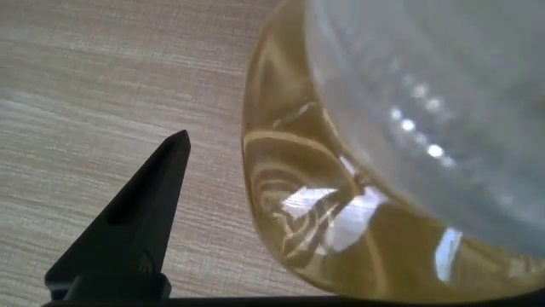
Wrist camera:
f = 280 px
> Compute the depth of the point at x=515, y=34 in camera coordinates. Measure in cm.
21.4 centimetres
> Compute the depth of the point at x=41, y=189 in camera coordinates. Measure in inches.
7.7 inches
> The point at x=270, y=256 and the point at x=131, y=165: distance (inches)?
4.6 inches
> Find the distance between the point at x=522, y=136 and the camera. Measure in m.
0.191 metres
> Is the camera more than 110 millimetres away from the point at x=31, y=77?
Yes
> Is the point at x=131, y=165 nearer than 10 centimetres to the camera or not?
No
